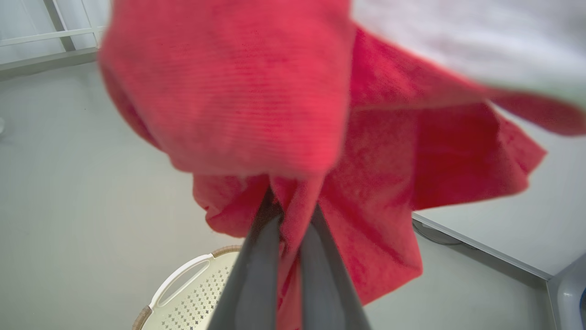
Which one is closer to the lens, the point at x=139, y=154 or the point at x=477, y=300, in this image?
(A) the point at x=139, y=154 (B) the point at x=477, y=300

B

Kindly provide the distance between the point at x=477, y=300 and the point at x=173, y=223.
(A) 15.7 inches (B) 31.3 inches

B

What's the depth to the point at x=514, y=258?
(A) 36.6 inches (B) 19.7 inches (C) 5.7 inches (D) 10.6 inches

B

